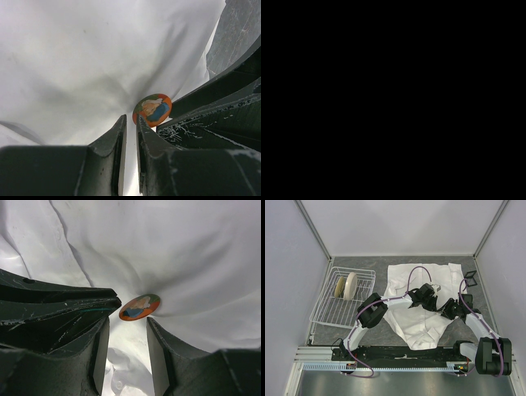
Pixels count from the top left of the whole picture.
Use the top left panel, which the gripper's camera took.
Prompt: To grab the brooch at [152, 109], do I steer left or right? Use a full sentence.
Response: For alignment with the brooch at [152, 109], the direction of travel is right.

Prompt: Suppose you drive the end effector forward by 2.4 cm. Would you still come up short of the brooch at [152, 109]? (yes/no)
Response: no

